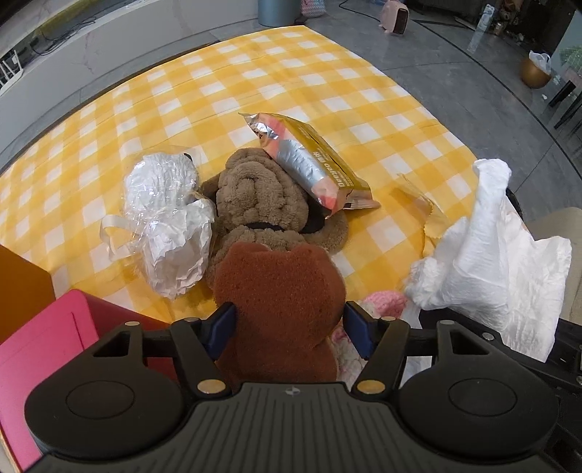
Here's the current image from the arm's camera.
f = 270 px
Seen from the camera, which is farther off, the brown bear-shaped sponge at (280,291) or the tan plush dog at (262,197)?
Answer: tan plush dog
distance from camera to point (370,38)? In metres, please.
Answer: 1.196
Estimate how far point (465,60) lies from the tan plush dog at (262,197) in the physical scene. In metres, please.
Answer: 2.035
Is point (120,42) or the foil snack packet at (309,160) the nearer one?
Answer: foil snack packet at (309,160)
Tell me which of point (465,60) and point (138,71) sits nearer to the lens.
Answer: point (138,71)
